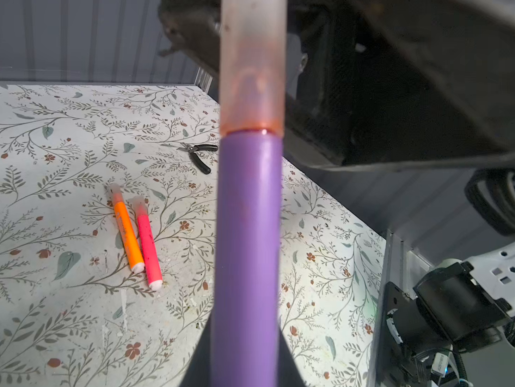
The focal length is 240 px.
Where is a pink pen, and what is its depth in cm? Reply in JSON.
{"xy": [148, 244], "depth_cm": 30.2}
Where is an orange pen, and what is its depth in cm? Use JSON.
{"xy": [126, 232], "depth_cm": 30.3}
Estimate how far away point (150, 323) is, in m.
0.25
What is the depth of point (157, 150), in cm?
46.5
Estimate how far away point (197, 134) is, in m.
0.57
